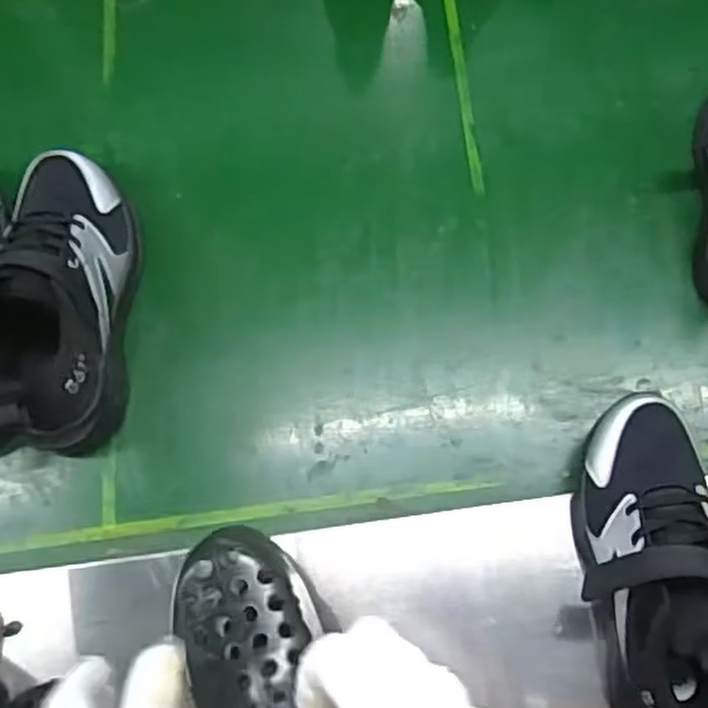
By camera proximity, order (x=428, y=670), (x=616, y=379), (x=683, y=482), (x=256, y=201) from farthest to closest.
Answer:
(x=256, y=201) → (x=616, y=379) → (x=683, y=482) → (x=428, y=670)

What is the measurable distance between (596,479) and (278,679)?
254mm

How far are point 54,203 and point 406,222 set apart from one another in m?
0.29

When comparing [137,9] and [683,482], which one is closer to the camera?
[683,482]

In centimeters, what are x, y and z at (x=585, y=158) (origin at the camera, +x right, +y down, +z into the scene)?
(21.6, -18.1, 65.9)

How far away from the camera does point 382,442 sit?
598 millimetres

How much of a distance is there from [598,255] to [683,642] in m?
0.33

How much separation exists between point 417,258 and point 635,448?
0.816 feet

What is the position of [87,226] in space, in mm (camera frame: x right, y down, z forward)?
(-211, -103, 618)

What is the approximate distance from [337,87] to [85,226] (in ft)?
0.84

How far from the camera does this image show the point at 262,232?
65.7 centimetres

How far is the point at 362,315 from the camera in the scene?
63.2 centimetres

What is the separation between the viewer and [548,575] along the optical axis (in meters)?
0.54

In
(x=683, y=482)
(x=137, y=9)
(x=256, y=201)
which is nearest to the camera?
(x=683, y=482)

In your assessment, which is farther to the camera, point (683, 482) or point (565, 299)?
point (565, 299)

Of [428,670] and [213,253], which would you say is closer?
[428,670]

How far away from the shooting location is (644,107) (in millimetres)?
669

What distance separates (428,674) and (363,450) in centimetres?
22.8

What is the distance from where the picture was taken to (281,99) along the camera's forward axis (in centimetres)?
68.9

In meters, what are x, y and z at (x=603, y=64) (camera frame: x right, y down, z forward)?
(0.247, -0.284, 0.695)

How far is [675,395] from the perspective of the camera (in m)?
0.59

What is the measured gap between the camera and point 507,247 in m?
0.64

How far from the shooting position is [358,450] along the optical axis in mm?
598
